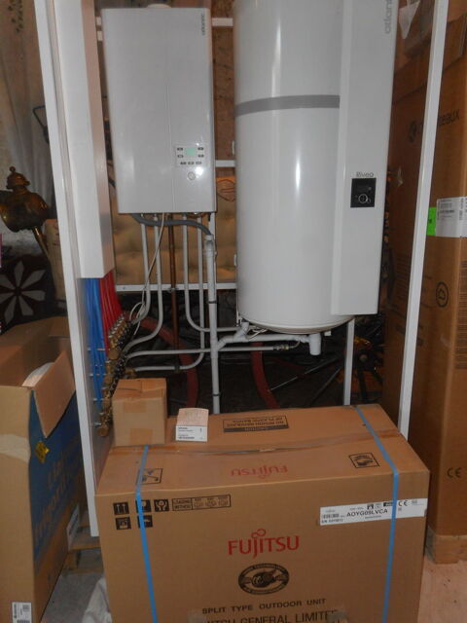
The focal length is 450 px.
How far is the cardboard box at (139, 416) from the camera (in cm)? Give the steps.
Edges: (139, 378), (139, 446)
Actual size ≈ 22.1 cm
Size in the image = 446 − 378 = 68 px
Depth = focal length × actual size ÷ size in the image = 450 × 22.1 ÷ 68 = 146.2 cm
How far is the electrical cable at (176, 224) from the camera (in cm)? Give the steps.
Edges: (131, 217), (208, 228)
Actual size ≈ 38.2 cm
Size in the image = √((208 − 131)² + (228 − 217)²) = 78 px
Depth = focal length × actual size ÷ size in the image = 450 × 38.2 ÷ 78 = 220.4 cm
